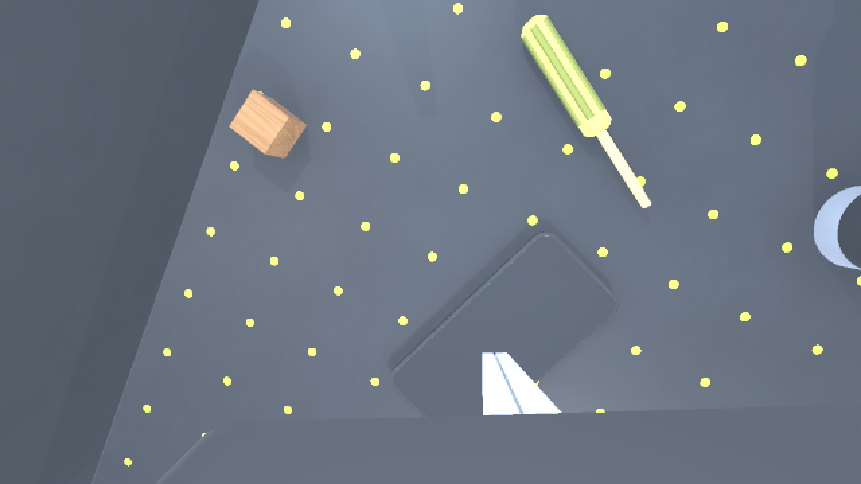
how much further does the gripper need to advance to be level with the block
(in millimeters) 76 millimetres.
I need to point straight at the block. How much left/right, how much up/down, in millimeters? 125 millimetres left and 113 millimetres up.
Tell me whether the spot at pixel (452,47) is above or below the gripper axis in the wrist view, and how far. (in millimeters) 164 millimetres up.
